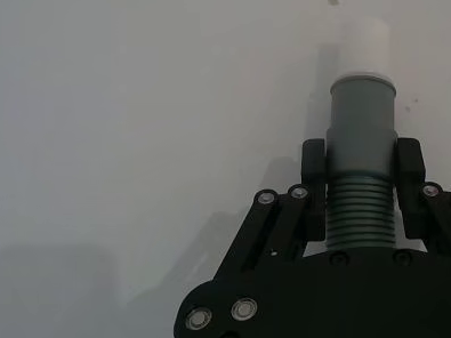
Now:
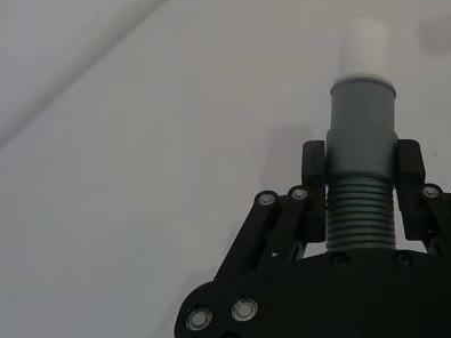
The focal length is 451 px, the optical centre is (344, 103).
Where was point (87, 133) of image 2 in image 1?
[14, 1]
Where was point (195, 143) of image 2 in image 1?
[156, 29]
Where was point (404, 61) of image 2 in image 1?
out of view
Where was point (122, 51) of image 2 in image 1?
out of view
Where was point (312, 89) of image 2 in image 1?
out of view
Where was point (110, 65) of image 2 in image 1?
out of view
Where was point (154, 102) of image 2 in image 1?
out of view
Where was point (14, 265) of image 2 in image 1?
out of view
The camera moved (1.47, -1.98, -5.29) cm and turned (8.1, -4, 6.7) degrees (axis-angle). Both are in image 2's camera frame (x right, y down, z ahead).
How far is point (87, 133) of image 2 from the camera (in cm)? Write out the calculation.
In image 1: (14, 1)
Lens distortion: too large to triangulate
Estimated depth ≈ 30.0 cm
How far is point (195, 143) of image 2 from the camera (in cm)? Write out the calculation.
In image 1: (156, 29)
Lens distortion: small
Corrected for the turn = (156, 29) rotated by (-8.1, 4, -6.7) degrees = (190, 114)
Parallax in y = 114 − 143 = -29 px
Pixels from centre = 114 − 103 = 11 px
Depth = (focal length × move down − pixels from centre × move ahead) ÷ parallax = (451 × (-1.98) − 11 × (-5.29)) ÷ (-29) = (-892.98 − (-58.19)) ÷ (-29) = -834.79 ÷ (-29) = 28.8 cm
